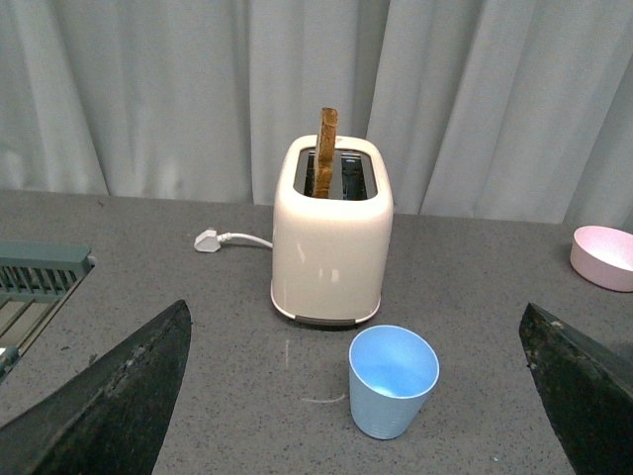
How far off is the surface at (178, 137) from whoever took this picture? I'd estimate 680 mm.
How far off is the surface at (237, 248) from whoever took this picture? I'd estimate 613 mm.
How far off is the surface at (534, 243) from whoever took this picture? I'd estimate 672 mm.
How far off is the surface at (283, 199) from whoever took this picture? I'd estimate 415 mm.
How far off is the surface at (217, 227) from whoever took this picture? I'd estimate 663 mm.
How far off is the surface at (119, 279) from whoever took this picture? I'd estimate 542 mm.
